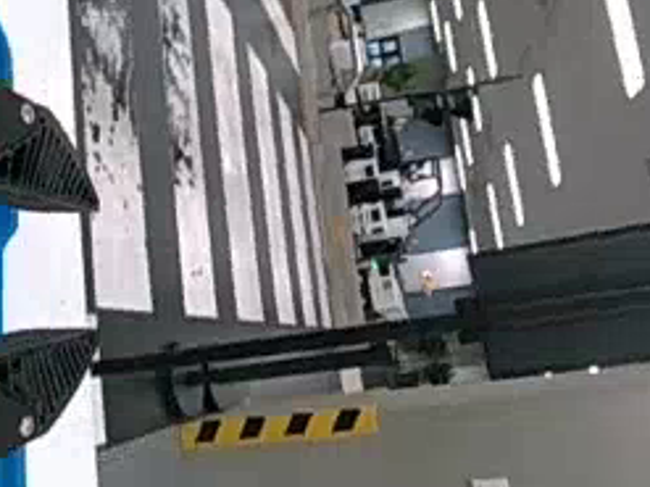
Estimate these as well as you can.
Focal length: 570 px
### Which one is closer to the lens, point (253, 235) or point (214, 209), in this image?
Point (214, 209)

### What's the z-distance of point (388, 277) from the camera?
Roughly 939 centimeters

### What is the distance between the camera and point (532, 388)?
Roughly 220 centimeters

